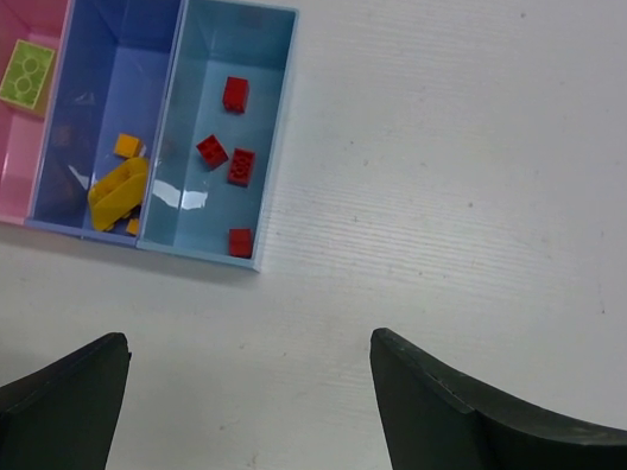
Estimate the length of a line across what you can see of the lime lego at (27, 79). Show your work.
True span ~ 4.7 cm
Opposite edges: (19, 106), (38, 46)
Apparent span = sqrt((38 - 19)**2 + (106 - 46)**2) = 63 px
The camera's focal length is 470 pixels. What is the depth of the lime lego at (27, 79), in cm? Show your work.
Distance = focal length * true span / apparent span = 470 * 4.7 / 63 = 35.1 cm
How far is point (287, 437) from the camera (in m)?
0.352
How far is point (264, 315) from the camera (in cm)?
35.7
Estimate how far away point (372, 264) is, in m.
0.355
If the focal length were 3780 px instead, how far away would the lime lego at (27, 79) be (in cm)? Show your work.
Distance = focal length * true span / apparent span = 3780 * 4.7 / 63 = 282.0 cm
